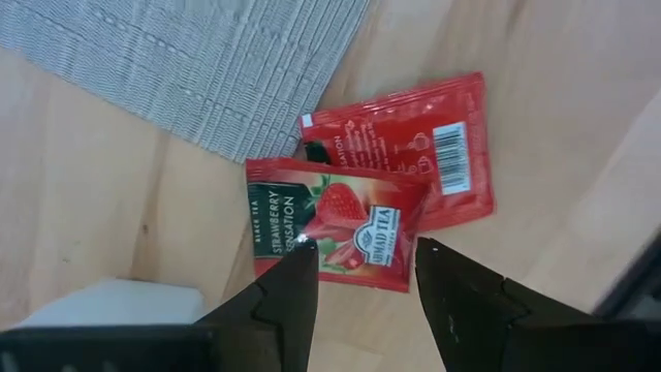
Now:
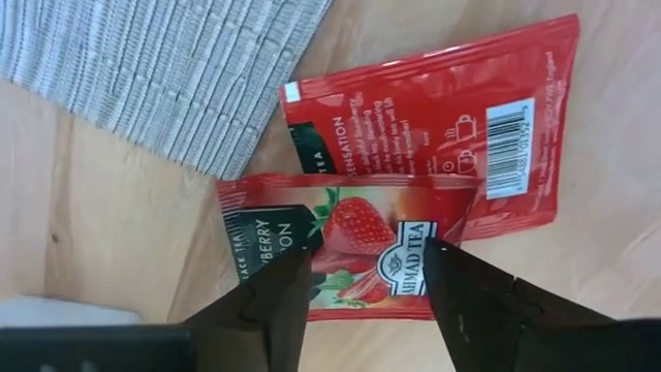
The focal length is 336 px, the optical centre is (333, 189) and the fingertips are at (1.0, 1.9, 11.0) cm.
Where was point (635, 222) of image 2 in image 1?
[557, 215]
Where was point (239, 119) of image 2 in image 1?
[283, 131]
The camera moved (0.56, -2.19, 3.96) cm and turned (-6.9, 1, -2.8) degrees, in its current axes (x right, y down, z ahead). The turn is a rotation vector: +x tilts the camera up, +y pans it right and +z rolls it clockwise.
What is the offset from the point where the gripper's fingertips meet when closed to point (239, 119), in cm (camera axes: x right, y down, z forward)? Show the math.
Same point in image 1: (283, 131)
Lens distortion: small
Without the rotation = (283, 131) rotated by (6.9, -1, 2.8) degrees = (279, 85)
Parallax in x = 279 - 239 = 40 px
Pixels from centre = 279 - 333 = -54 px
Depth = (focal length * move right - pixels from centre * move ahead) / parallax = (336 * 0.56 - (-54) * 3.96) / 40 = (188.16 - (-213.84)) / 40 = 402 / 40 = 10.1 cm
Right of the camera = (x - centre x) * depth / focal length = (239 - 333) * 10.1 / 336 = -2.8 cm
Down from the camera = (y - centre y) * depth / focal length = (119 - 189) * 10.1 / 336 = -2.1 cm
From the fingertips = (right, down, depth) - fingertips = (-2.8, -2.1, 10.1) - (1.0, 1.9, 11.0) = (-3.8, -4.0, -0.9) cm
Between the fingers? no
